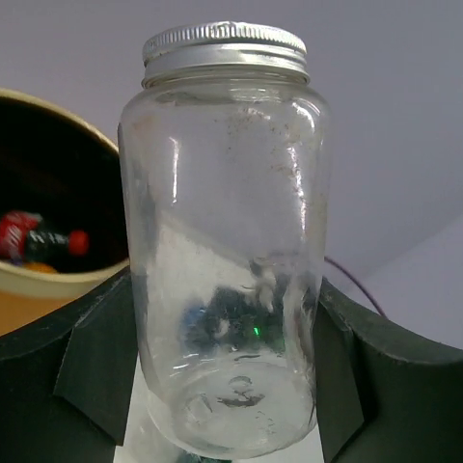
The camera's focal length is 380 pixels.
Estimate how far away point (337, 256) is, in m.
1.001
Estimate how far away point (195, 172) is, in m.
0.106
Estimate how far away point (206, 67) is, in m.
0.098
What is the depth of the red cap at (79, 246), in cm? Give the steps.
Real span ≈ 3.3 cm
Opposite edges: (79, 231), (79, 256)
Span in pixels = 256 - 231 = 25 px
Depth = focal length * real span / span in pixels = 380 * 3.3 / 25 = 50.2 cm
